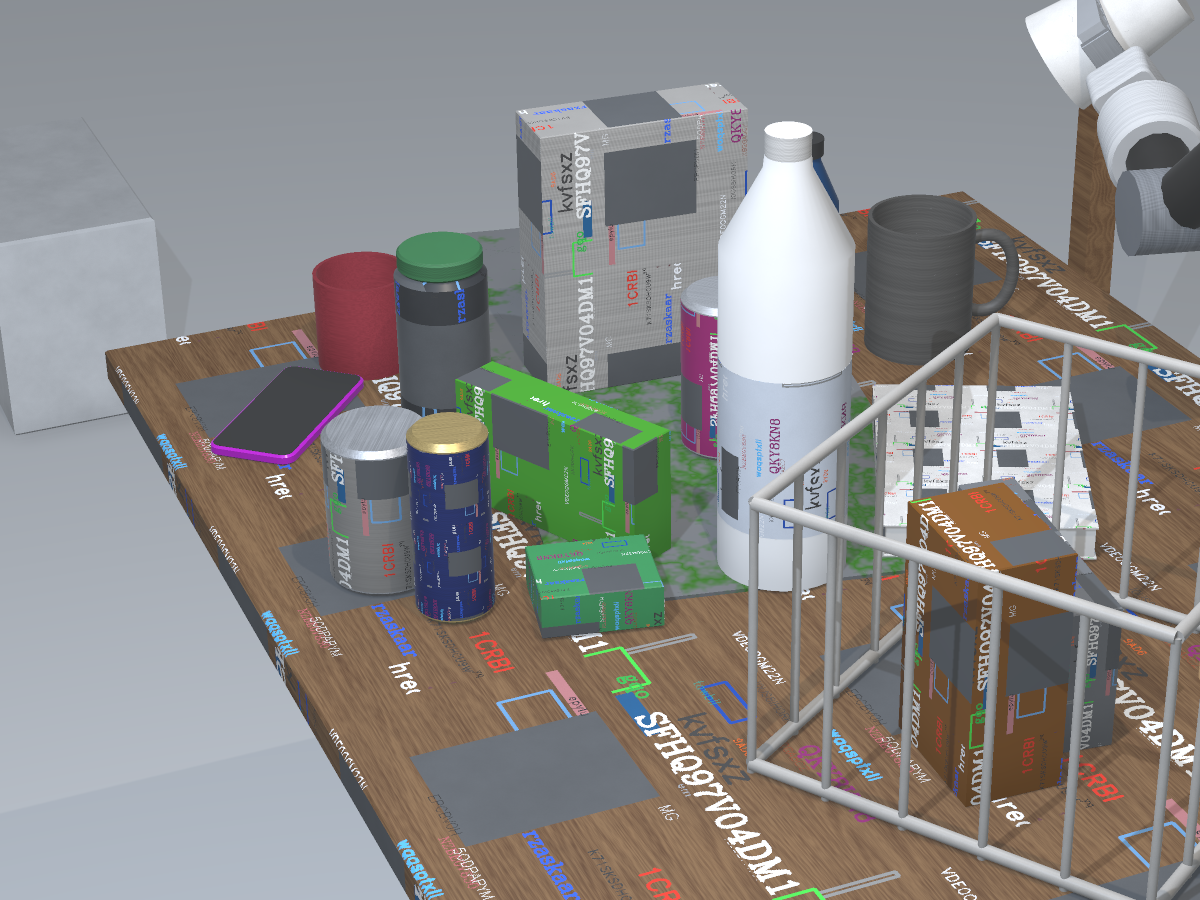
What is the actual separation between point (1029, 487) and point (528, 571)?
358 mm

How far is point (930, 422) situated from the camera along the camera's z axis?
6.398 feet

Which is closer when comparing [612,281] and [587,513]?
[587,513]

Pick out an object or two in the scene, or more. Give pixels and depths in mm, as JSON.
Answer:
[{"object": "cup", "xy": [1125, 27], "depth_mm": 2068}]

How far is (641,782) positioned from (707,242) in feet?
1.84

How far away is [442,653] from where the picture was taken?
1.74 metres

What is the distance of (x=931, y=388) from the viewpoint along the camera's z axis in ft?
6.56

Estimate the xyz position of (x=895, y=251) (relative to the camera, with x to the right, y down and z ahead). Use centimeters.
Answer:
(22.6, -15.2, 205.6)

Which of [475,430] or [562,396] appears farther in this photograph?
[562,396]

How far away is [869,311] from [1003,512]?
0.56m

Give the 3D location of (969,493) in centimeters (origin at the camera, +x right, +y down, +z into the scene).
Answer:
(21.8, 2.6, 158.3)

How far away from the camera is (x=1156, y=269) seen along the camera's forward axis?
4171mm

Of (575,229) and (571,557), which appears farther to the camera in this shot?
(575,229)

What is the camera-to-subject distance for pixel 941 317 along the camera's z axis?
2077 millimetres

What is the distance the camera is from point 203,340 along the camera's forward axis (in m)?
2.16

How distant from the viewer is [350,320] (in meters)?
2.06

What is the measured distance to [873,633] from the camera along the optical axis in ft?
5.60

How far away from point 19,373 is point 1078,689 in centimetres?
250.8
